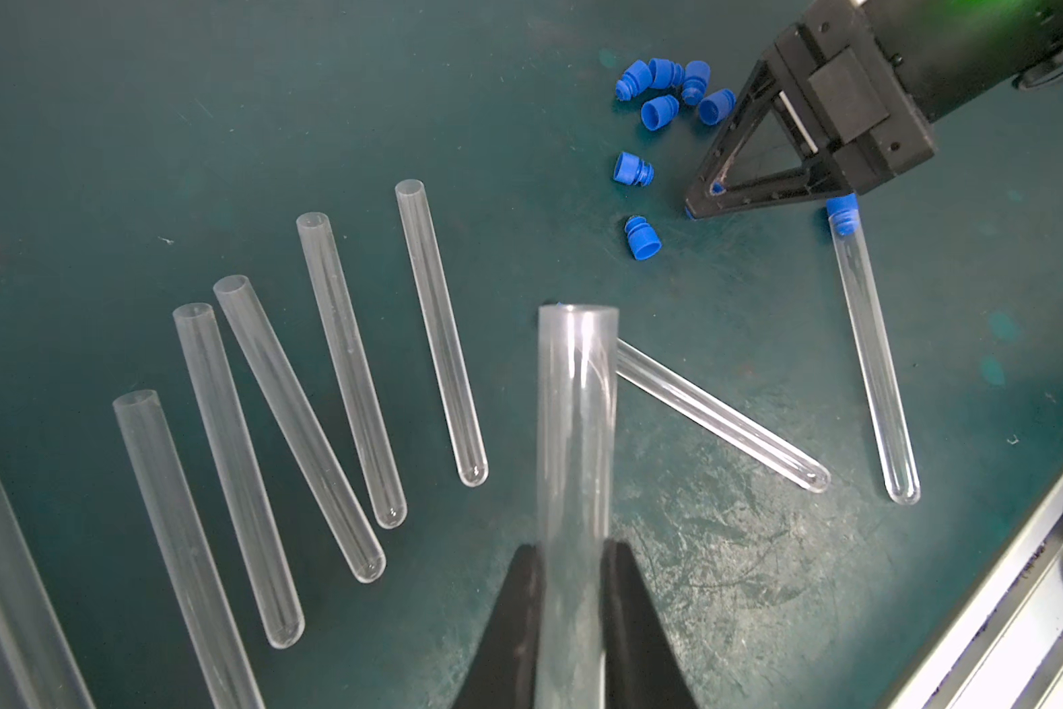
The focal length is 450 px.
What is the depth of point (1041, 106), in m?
0.310
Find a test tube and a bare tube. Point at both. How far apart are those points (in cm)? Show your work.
Test tube: pixel (413, 205), depth ~ 24.3 cm
Bare tube: pixel (278, 381), depth ~ 21.4 cm
Gap across the image ~ 10.1 cm
Depth gap = 24.3 - 21.4 = 2.9 cm
Total distance = sqrt(gap across the image**2 + depth gap**2) = sqrt(10.1**2 + 2.9**2) = 10.5 cm
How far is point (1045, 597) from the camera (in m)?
0.227
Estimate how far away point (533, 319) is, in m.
0.235
